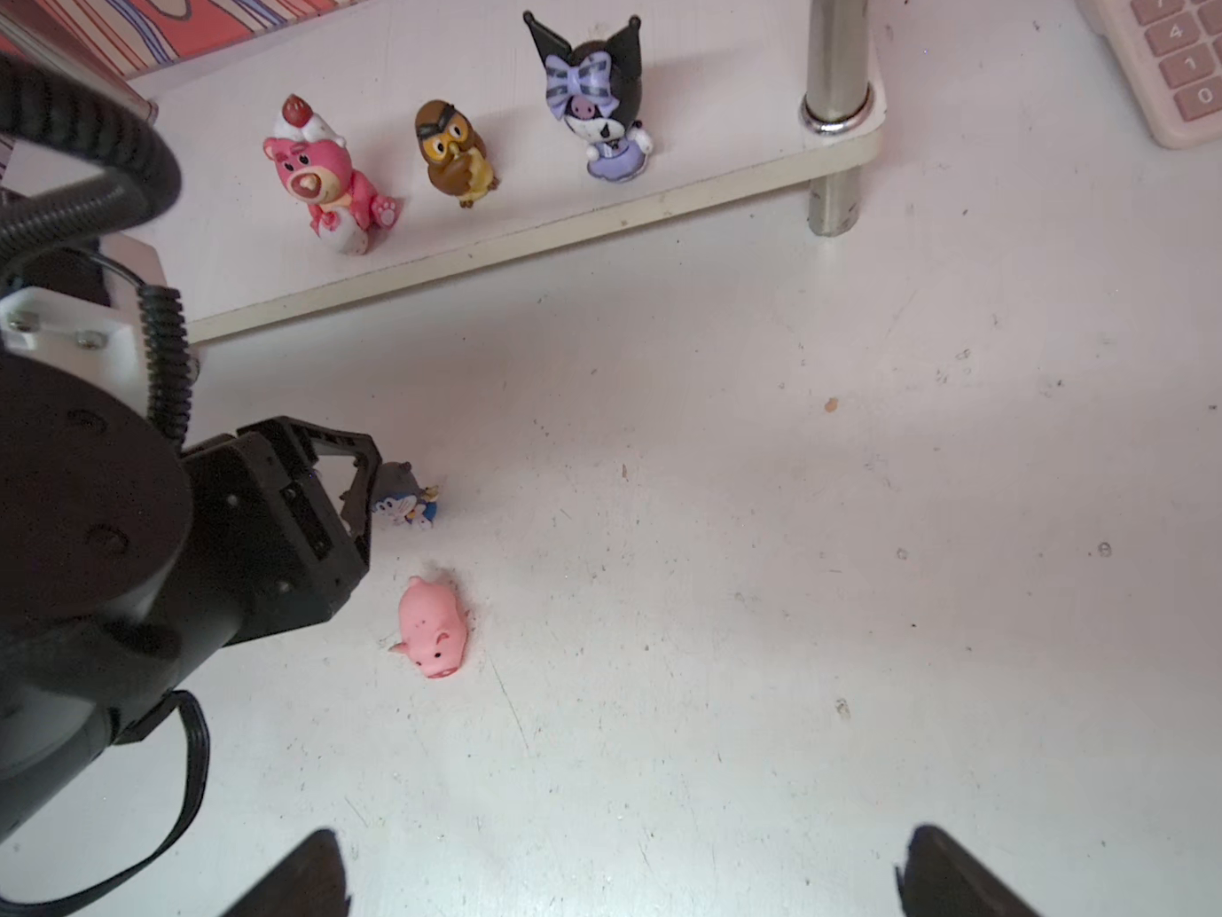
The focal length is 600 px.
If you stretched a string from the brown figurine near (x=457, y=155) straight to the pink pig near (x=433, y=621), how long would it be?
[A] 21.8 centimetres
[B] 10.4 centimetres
[A] 21.8 centimetres
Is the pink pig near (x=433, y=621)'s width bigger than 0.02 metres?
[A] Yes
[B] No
[A] Yes
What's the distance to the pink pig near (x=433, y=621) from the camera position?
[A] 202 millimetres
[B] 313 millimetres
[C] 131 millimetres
[B] 313 millimetres
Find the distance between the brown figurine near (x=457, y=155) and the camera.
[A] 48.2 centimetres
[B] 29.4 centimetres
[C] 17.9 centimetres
[B] 29.4 centimetres
